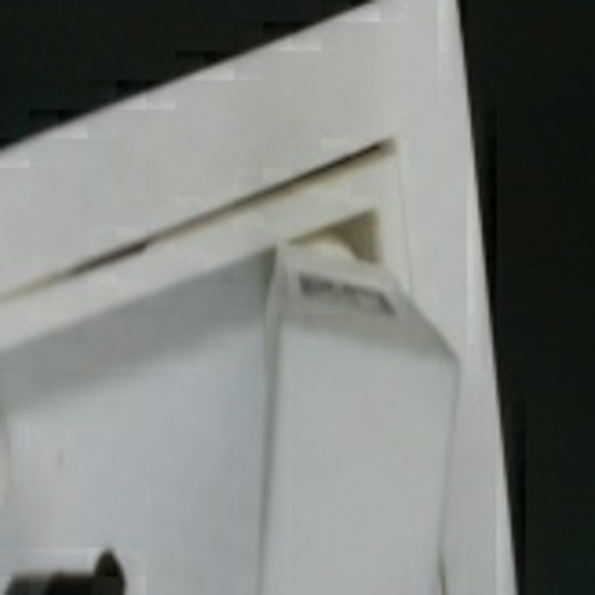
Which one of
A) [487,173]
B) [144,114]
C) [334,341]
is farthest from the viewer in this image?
[487,173]

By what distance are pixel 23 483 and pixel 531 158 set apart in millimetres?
167

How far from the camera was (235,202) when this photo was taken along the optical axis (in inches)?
5.93

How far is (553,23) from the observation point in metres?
0.17

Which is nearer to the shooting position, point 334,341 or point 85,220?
point 334,341

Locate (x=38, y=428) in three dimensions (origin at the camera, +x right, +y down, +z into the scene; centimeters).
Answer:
(-7.8, 2.2, 18.0)

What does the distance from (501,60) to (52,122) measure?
13.4cm

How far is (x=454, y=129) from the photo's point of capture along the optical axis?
14.9cm

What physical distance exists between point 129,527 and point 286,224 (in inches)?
3.11

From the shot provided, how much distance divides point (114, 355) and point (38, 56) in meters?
0.05

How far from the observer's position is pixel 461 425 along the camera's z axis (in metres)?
0.16

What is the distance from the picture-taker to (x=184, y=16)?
0.560ft

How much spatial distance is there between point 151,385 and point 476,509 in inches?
3.89

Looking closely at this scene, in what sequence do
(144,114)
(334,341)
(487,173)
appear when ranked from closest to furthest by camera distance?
1. (334,341)
2. (144,114)
3. (487,173)

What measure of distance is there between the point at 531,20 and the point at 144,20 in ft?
0.38

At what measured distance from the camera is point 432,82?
0.484ft

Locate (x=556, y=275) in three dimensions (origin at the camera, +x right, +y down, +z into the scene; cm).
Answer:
(8.3, -0.4, 18.2)

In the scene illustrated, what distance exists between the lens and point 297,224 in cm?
15.0

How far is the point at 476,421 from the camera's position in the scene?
0.16 metres

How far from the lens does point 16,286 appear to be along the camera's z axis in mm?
151

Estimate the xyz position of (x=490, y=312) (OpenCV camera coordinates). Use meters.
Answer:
(0.062, 0.003, 0.183)

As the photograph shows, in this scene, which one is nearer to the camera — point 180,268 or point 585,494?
point 180,268

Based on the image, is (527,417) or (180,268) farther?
(527,417)
